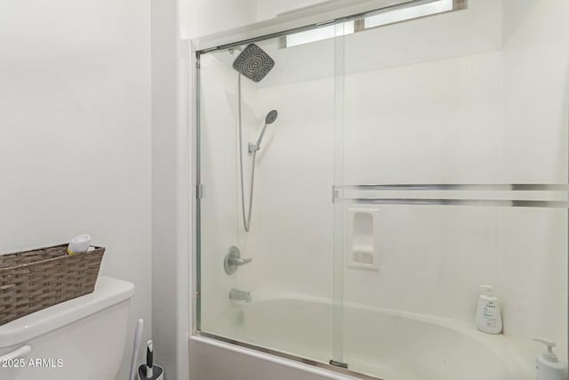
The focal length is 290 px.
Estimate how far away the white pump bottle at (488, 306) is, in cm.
120.9
